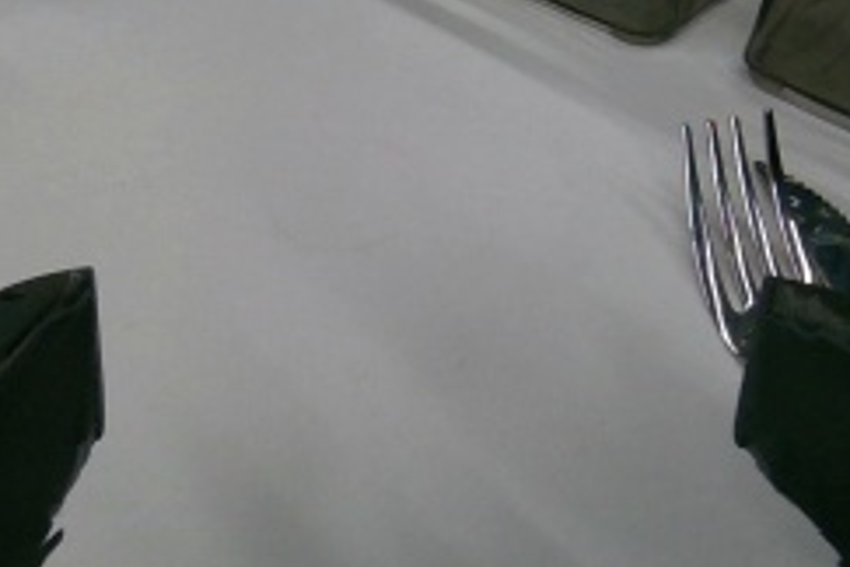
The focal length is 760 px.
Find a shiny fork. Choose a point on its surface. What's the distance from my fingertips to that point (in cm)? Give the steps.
Where the fingertips would meet: at (402, 292), depth ~ 11.2 cm
Shiny fork: at (746, 243), depth ~ 16.5 cm
Forward = object depth - fingertip depth = 16.5 - 11.2 = 5.3 cm
Right of the fingertips ~ 7.9 cm
Down from the fingertips ~ -0.8 cm
Straight-line distance = sqrt(forward**2 + right**2 + down**2) = sqrt(5.3**2 + 7.9**2 + (-0.8)**2) = 9.5 cm
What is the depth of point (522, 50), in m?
0.219
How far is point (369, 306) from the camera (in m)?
0.167
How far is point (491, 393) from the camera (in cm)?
15.0
